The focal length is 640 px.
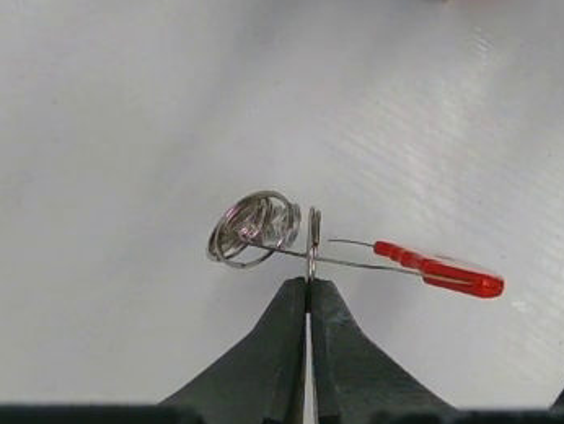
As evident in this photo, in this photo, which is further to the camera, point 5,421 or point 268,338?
point 268,338

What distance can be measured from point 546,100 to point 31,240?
0.279 metres

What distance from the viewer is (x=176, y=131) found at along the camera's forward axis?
33.9 cm

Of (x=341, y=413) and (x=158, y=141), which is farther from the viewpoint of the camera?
(x=158, y=141)

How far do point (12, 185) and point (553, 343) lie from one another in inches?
11.62

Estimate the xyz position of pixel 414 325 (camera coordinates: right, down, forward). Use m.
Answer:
(0.068, 0.058, 0.324)

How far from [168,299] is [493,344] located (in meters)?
0.169

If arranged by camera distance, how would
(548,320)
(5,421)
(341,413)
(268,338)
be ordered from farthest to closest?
(548,320), (268,338), (341,413), (5,421)

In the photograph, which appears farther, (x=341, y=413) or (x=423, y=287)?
(x=423, y=287)

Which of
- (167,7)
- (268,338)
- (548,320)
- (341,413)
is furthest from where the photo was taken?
(167,7)

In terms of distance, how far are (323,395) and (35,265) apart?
29.7cm

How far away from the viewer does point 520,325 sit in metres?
0.319

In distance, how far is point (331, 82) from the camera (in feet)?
1.084

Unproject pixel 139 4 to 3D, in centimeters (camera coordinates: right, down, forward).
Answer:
(-7.5, -11.0, 34.2)

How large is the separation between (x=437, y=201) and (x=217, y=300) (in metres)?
0.125

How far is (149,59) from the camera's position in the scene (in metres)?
0.341

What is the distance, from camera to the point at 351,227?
1.078 ft

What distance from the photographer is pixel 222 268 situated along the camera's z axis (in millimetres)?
336

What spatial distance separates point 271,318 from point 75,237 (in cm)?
25.2

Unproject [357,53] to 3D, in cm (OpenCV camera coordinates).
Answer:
(3.9, -8.2, 32.9)

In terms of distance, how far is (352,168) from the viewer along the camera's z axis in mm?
329

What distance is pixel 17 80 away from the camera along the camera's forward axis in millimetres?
349

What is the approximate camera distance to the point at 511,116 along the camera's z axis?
320mm
